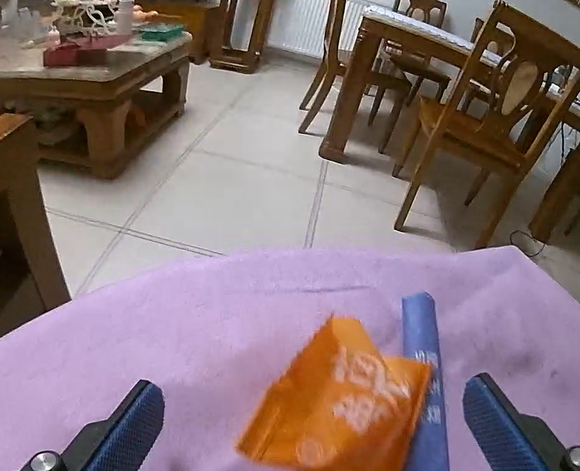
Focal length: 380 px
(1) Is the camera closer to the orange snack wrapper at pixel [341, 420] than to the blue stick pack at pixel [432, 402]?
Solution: Yes.
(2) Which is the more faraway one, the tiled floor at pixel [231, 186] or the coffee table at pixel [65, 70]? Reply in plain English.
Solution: Between the tiled floor at pixel [231, 186] and the coffee table at pixel [65, 70], the greater distance from the camera belongs to the tiled floor.
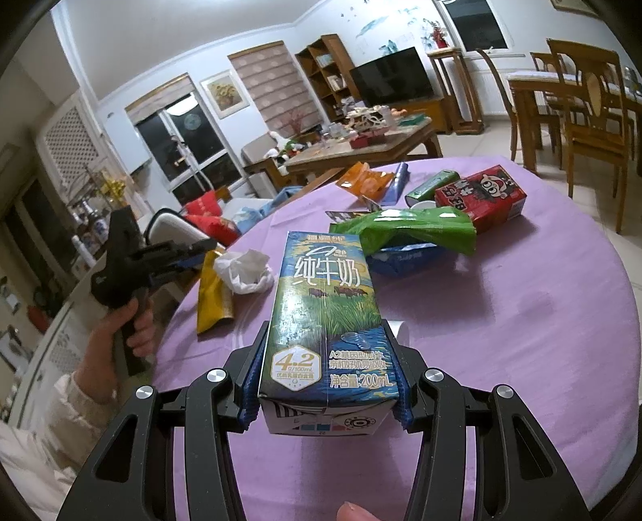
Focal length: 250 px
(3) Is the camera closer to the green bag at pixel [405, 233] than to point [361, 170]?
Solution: Yes.
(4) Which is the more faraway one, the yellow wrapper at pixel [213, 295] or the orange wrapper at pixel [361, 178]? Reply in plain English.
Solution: Between the yellow wrapper at pixel [213, 295] and the orange wrapper at pixel [361, 178], the greater distance from the camera belongs to the orange wrapper.
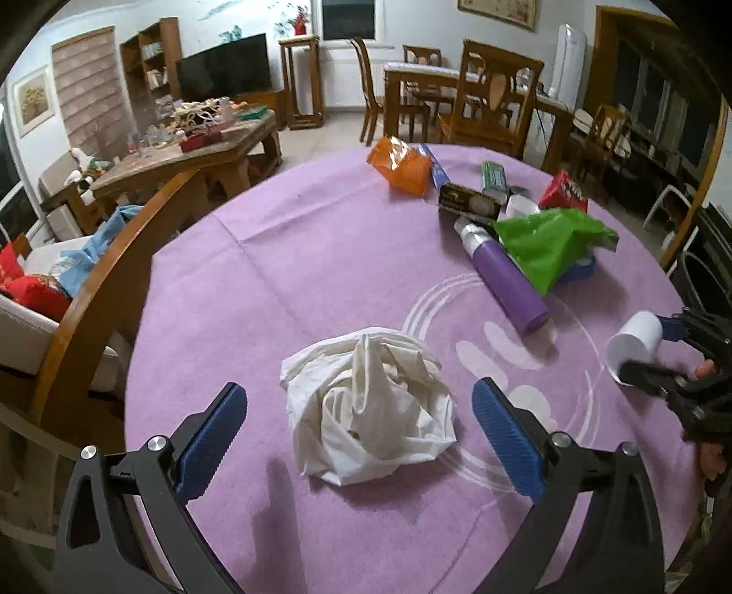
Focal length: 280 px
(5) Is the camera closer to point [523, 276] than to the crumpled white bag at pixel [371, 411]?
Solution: No.
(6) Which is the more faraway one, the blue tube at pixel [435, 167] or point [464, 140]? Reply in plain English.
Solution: Between the blue tube at pixel [435, 167] and point [464, 140], the greater distance from the camera belongs to point [464, 140].
